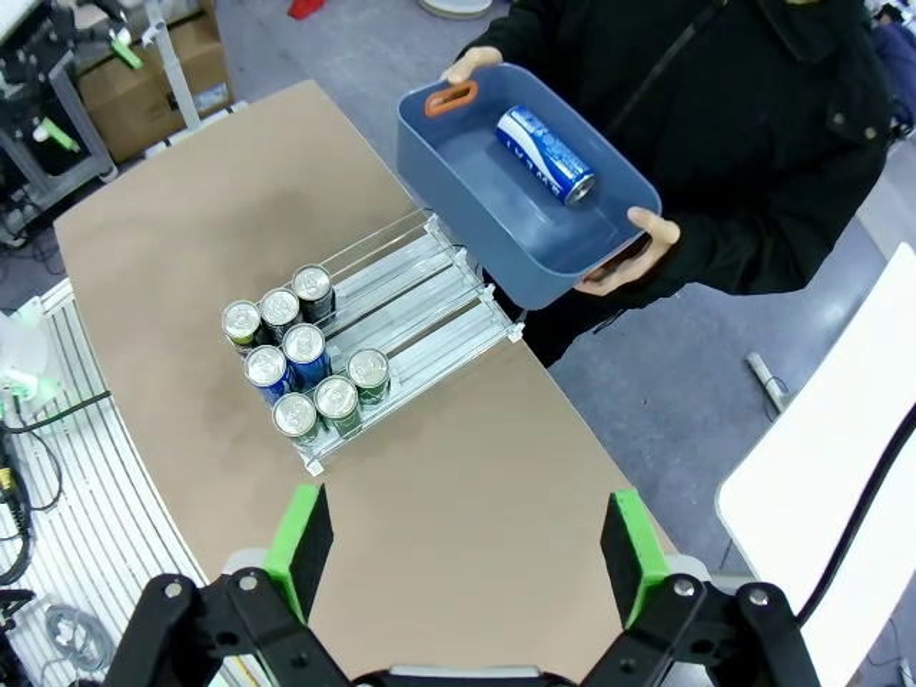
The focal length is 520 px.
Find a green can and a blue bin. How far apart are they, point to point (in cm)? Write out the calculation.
Green can: at (335, 394), depth ≈ 59.5 cm
Blue bin: at (551, 249), depth ≈ 60.1 cm
Gap in the image plane ≈ 30.9 cm
Depth gap = 60.1 - 59.5 = 0.6 cm
Distance = √(gap in the image plane² + depth gap²) = √(30.9² + 0.6²) = 30.9 cm
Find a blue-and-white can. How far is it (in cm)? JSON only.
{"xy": [558, 168], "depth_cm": 57.0}
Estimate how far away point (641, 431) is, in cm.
177.7
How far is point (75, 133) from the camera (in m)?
1.446
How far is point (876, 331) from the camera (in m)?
0.950
